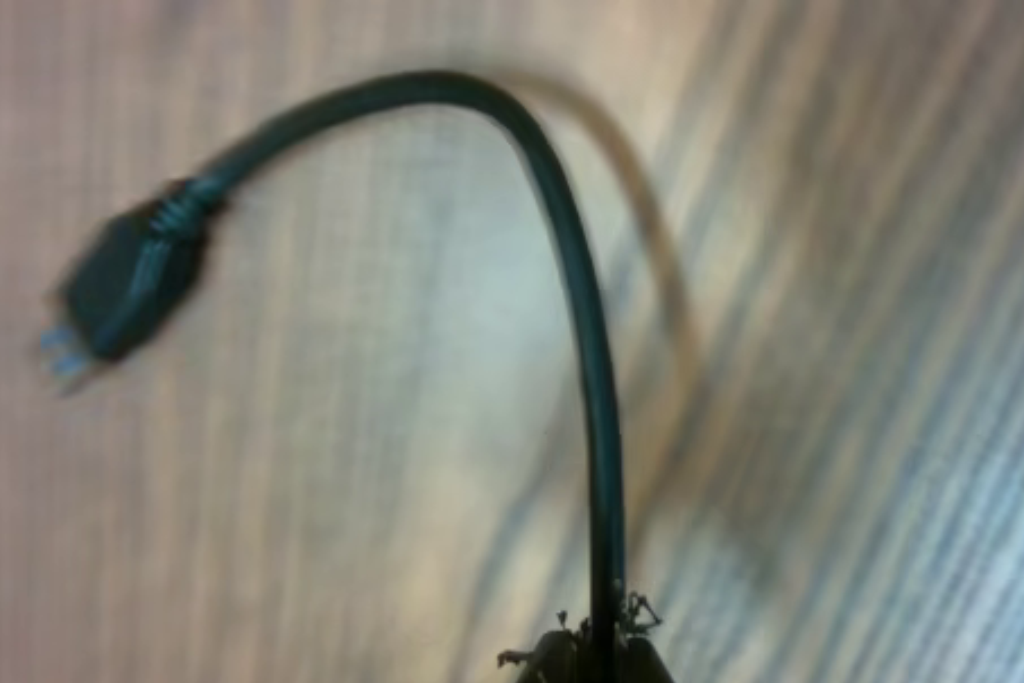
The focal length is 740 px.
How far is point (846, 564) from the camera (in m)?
0.127
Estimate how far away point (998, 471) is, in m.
0.119
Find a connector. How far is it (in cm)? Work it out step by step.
Position in the image: (125, 290)
Opposite edges: (86, 252), (168, 316)
Apparent size = sqrt((168 - 86)**2 + (316 - 252)**2) = 104 px
True size ~ 1.8 cm
Depth = focal length * true size / apparent size = 740 * 1.8 / 104 = 12.8 cm
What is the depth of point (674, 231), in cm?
11.6
